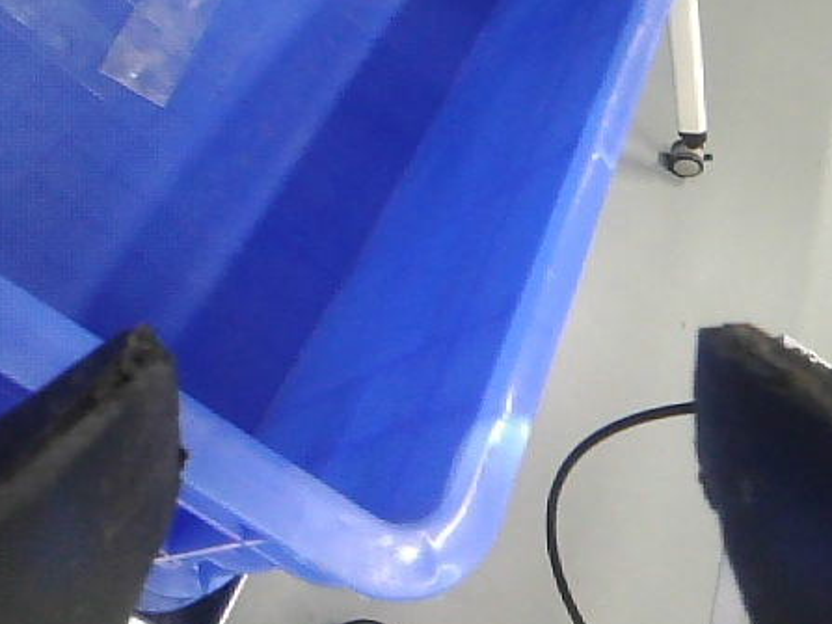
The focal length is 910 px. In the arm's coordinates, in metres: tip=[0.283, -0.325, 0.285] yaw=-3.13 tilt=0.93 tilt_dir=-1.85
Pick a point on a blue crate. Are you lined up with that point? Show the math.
Blue crate: pixel (255, 66)
Spot straight below the gripper: (277, 532)
Gap right in the picture ≈ 0.012 m, ignoring height (the point only appears left of the landing spot because of the viewpoint)
Gap up in the picture ≈ 0.235 m
Picture right, in the arm's axes = (cos(yaw), sin(yaw)) = (cos(-3.13), sin(-3.13)) = (-1.000, -0.012)
Picture up, in the arm's axes = (-sin(yaw), cos(yaw)) = (0.012, -1.000)
Move = gap right * picture right + gap up * picture up = 0.012 * (-1.000, -0.012) + 0.235 * (0.012, -1.000) = (-0.009, -0.235) m
Goal = tip + move = (0.283, -0.325) + (-0.009, -0.235) = (0.274, -0.560) m
Distance to move = sqrt((-0.009)^2 + (-0.235)^2) = 0.235 m
Lined up (within 0.02 m)? 0.235 >= 0.02, so no
